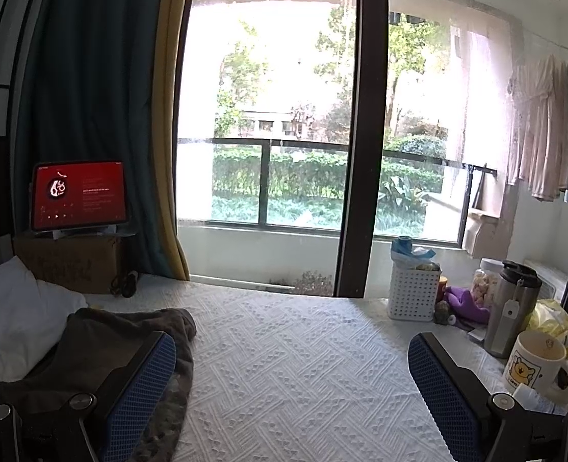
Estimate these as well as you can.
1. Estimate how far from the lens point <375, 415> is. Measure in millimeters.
Roughly 352 millimeters
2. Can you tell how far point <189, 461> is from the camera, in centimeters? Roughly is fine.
Roughly 27 centimeters
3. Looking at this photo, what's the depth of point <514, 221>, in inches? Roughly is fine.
Roughly 74 inches
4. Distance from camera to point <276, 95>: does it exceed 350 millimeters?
Yes
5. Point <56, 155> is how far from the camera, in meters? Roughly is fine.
Roughly 0.67 meters
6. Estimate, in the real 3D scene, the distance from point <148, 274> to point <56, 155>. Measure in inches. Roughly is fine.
Roughly 17 inches
